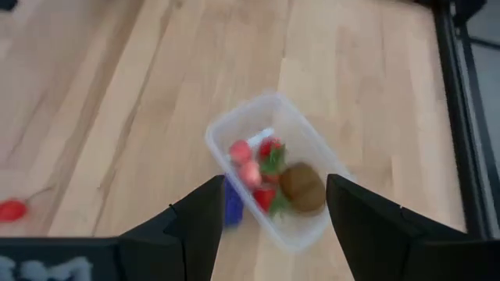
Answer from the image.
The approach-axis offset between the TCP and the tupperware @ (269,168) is 7.2 inches.
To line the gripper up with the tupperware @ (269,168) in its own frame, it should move 0.5 inches right and 3.3 inches down.
